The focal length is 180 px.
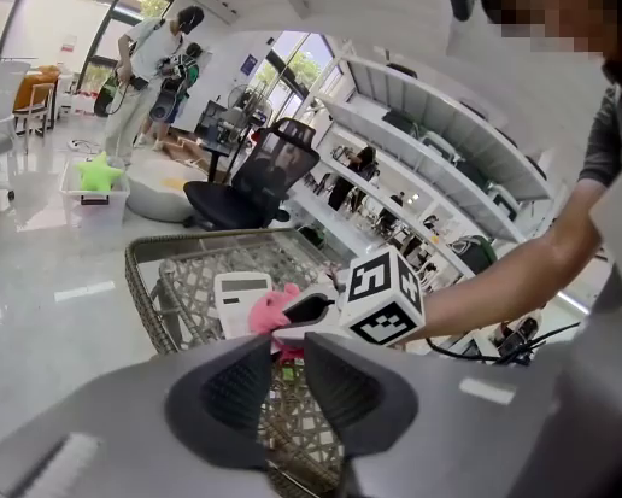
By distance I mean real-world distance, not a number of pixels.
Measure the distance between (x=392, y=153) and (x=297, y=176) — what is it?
1.029 m

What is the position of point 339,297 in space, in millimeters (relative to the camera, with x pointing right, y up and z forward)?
(38, -63, 235)

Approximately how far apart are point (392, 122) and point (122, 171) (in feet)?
6.600

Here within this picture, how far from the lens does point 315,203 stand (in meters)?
1.639

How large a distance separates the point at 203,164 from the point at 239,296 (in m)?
2.621

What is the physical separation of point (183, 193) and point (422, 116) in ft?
6.983

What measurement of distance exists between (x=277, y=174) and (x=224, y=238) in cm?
93.1

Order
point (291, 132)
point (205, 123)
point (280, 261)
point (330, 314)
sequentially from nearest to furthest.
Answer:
point (330, 314)
point (280, 261)
point (291, 132)
point (205, 123)

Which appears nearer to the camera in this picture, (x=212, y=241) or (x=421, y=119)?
(x=212, y=241)

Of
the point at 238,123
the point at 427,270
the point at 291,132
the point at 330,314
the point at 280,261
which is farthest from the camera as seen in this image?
the point at 427,270

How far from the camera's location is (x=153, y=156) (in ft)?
5.860

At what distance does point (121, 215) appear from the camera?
0.769m

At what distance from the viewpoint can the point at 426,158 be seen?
3.512ft

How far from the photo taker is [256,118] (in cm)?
158.5

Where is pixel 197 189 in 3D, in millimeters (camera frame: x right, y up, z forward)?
(-687, 365, 942)

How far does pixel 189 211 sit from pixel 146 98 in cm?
105.3

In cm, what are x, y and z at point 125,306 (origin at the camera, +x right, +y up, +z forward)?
(-89.1, -29.6, 59.8)

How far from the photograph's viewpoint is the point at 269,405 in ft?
0.704

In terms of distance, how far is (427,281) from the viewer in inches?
153.38

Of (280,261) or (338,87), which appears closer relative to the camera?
(280,261)

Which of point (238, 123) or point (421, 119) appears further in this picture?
point (238, 123)

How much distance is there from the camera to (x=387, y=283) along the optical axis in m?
0.164

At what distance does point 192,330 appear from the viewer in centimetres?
22.5
